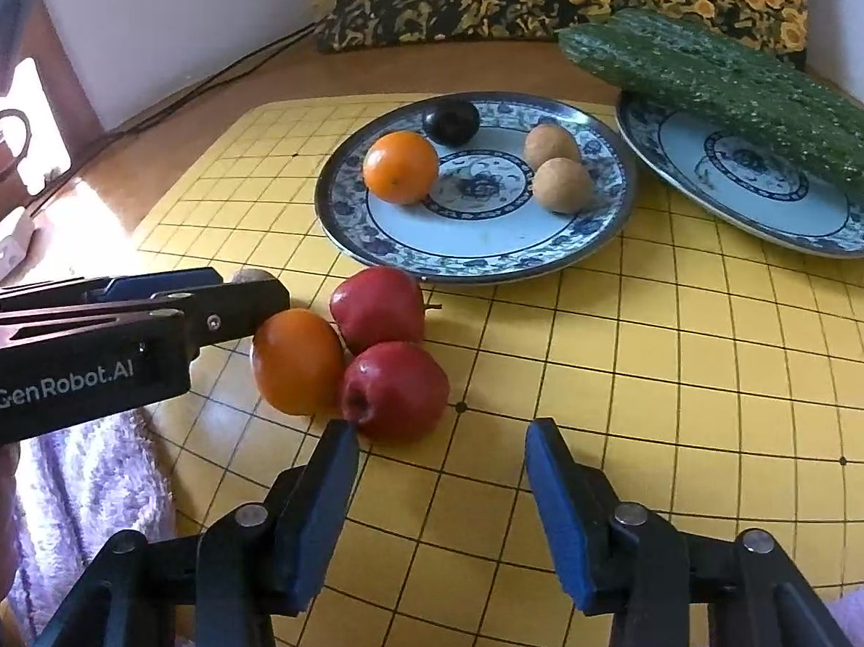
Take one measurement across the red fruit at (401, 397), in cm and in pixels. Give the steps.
True size: about 2.9 cm
Opposite edges: (355, 359), (435, 425)
Size in the image = sqrt((435 - 355)^2 + (425 - 359)^2) = 104 px
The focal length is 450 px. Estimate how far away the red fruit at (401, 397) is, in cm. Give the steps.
Distance from the camera = focal length * true size / size in the image = 450 * 2.9 / 104 = 12.5 cm
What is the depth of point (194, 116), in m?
0.353
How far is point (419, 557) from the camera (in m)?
0.114
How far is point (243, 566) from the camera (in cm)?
6.1
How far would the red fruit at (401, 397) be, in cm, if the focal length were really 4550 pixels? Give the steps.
Distance from the camera = focal length * true size / size in the image = 4550 * 2.9 / 104 = 126.9 cm
